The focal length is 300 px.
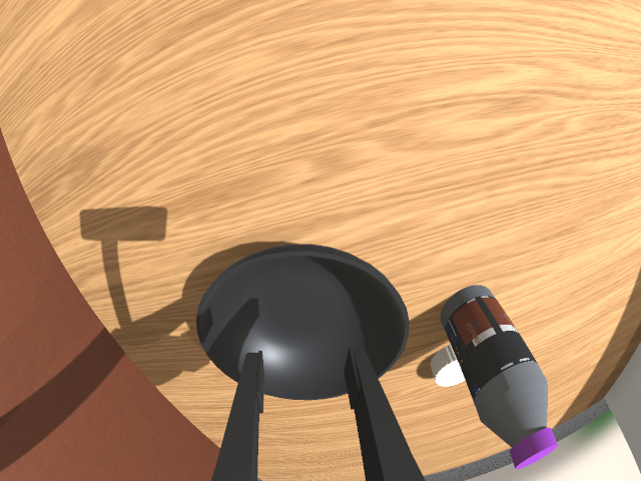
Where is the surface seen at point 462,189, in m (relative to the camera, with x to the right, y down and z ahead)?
(0.100, -0.035, 0.189)

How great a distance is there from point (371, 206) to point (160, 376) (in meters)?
0.297

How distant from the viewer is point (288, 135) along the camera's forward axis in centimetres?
17.1

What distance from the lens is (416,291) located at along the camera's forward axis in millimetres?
229

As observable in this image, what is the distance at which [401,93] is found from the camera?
160 millimetres

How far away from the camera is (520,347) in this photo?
164mm

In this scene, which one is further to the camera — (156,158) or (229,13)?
(156,158)

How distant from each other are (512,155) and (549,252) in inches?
4.22

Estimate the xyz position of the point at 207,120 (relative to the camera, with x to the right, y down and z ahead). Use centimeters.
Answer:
(-6.8, -7.5, 16.4)

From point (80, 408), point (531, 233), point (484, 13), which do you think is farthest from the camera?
point (80, 408)

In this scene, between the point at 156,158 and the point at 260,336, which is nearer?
the point at 156,158

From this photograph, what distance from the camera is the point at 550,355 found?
0.293 metres

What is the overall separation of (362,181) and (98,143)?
189 mm

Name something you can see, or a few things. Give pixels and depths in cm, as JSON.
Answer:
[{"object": "bottle", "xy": [500, 373], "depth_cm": 15.4}, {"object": "bowl", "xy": [301, 319], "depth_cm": 23.4}, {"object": "cap", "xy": [446, 368], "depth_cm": 25.0}]

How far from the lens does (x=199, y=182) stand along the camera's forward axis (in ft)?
0.598

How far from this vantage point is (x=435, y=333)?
9.96 inches

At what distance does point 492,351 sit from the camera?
0.558ft
